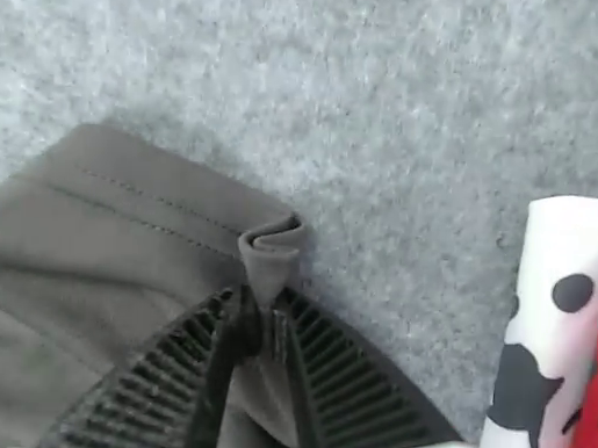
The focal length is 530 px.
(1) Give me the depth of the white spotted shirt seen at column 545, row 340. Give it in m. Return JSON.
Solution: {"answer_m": 0.126}
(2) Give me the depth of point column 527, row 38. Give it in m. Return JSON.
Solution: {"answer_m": 0.131}
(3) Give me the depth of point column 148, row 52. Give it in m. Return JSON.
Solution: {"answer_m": 0.133}
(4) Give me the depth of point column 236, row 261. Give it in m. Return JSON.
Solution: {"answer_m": 0.135}
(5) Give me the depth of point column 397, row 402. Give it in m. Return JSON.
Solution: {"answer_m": 0.093}
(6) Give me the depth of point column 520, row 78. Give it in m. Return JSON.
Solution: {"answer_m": 0.133}
